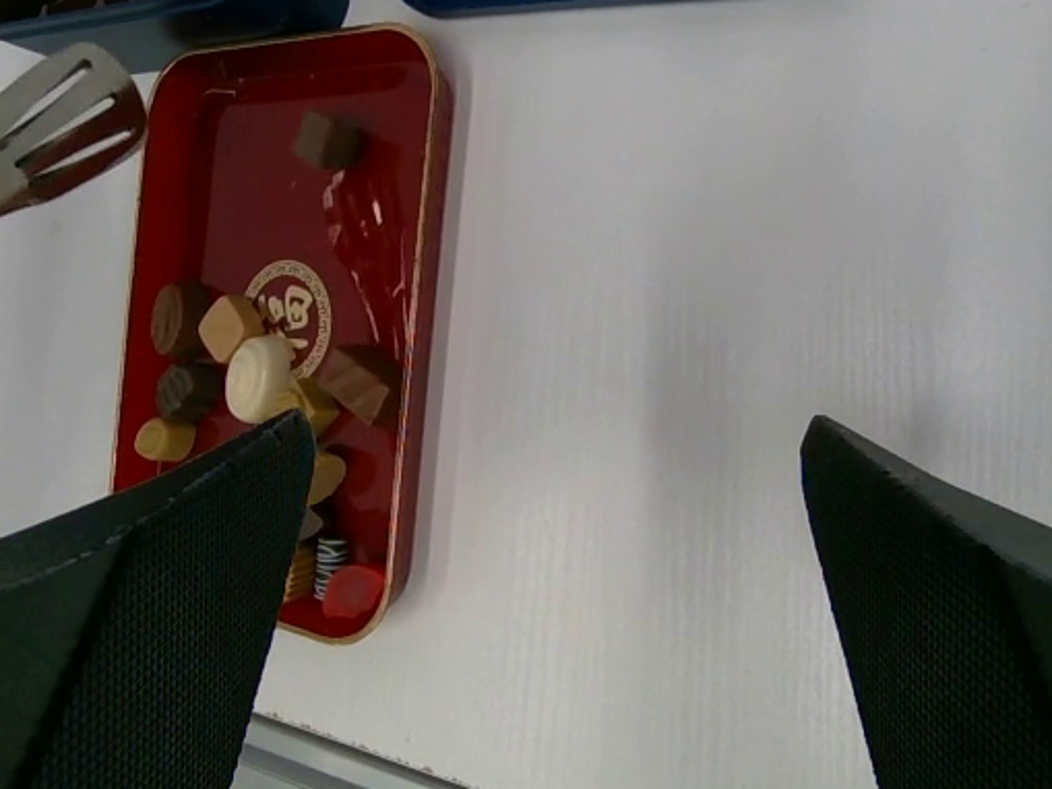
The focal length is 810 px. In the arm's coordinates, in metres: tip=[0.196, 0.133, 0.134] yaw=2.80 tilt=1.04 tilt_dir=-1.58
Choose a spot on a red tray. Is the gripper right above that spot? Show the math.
Red tray: at (238, 215)
Spot straight below the gripper: (746, 422)
Offset right in the picture: about -0.231 m
Offset up in the picture: about 0.089 m
Picture right, in the arm's axes = (cos(yaw), sin(yaw)) = (cos(2.80), sin(2.80)) = (-0.942, 0.335)
Picture up, in the arm's axes = (-sin(yaw), cos(yaw)) = (-0.335, -0.942)
Move = offset right * picture right + offset up * picture up = -0.231 * (-0.942, 0.335) + 0.089 * (-0.335, -0.942) = (0.188, -0.161) m
Target = tip + move = (0.196, 0.133) + (0.188, -0.161) = (0.384, -0.028) m
Length of the move = sqrt(0.188^2 + (-0.161)^2) = 0.248 m
Lined up (within 0.02 m)? 0.248 >= 0.02, so no
